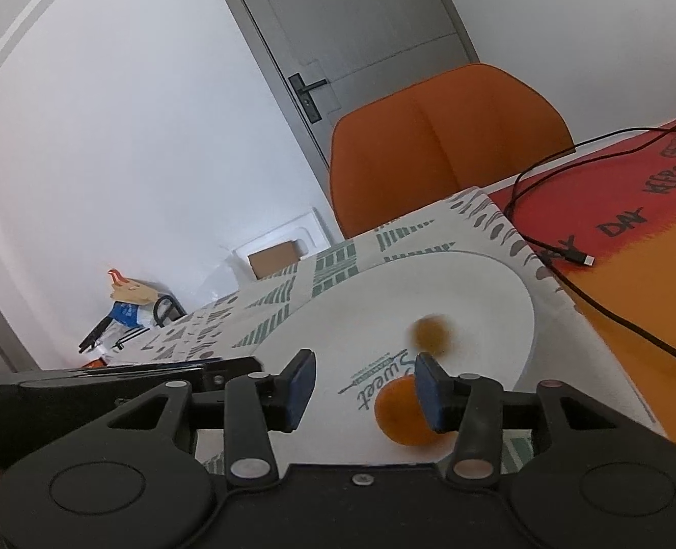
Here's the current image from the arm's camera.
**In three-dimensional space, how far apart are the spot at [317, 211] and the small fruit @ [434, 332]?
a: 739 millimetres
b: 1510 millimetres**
b

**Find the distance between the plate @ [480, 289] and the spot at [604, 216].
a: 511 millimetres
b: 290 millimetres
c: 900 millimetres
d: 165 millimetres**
d

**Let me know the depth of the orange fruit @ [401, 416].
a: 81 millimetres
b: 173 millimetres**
b

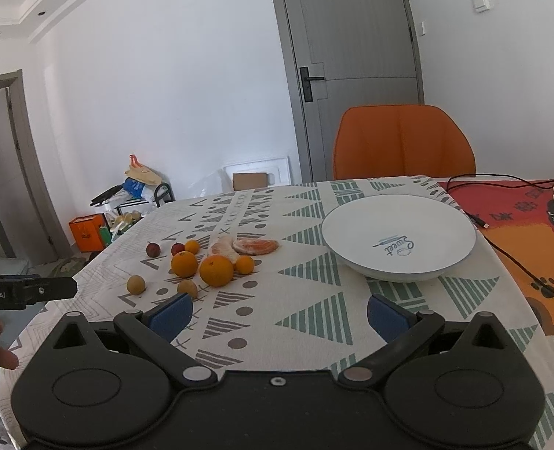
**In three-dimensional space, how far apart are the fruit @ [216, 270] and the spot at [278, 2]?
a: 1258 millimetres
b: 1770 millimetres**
b

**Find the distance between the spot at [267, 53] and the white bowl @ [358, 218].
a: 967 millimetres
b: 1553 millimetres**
b

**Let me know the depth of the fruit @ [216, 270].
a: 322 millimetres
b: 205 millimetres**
a

